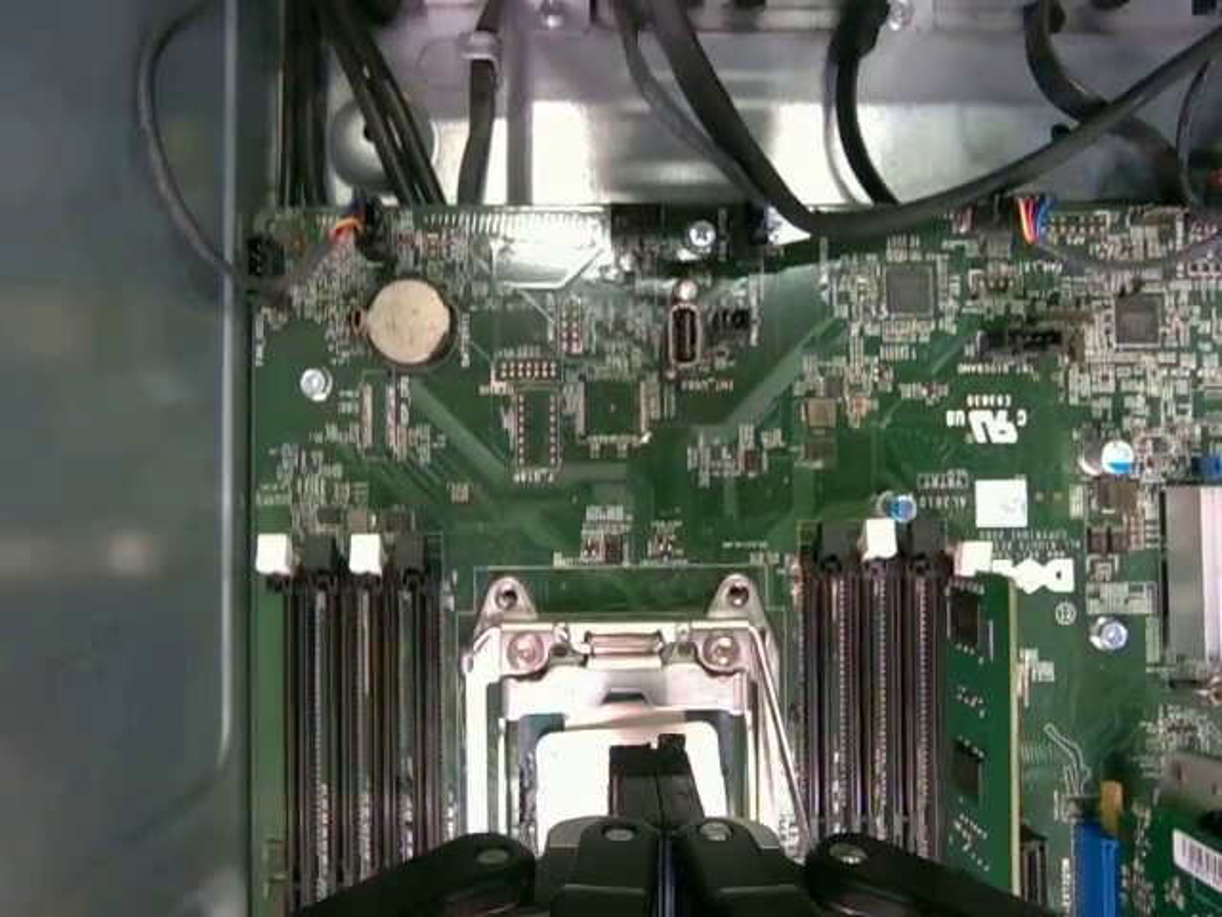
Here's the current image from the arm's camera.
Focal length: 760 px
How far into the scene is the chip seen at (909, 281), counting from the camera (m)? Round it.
0.19 m

